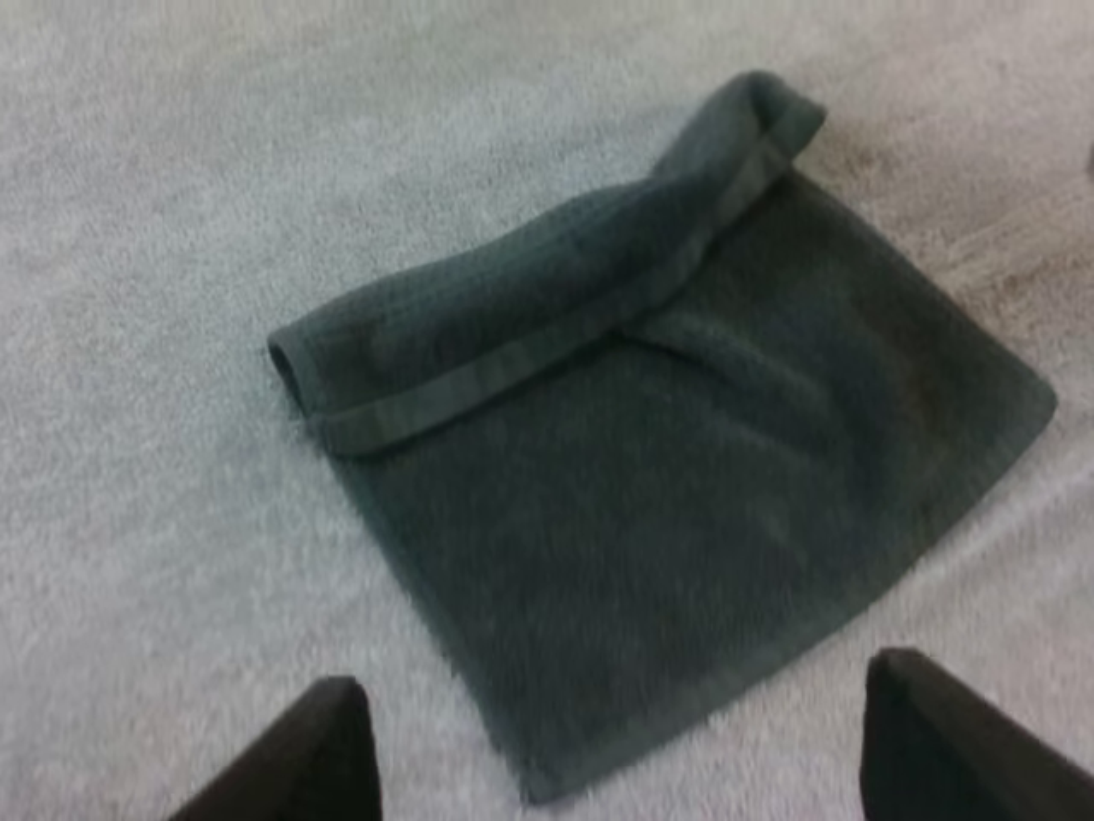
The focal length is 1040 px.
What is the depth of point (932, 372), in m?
0.39
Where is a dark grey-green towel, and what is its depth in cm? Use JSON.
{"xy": [643, 437], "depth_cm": 35.4}
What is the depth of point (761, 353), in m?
0.37
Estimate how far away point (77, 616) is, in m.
0.31
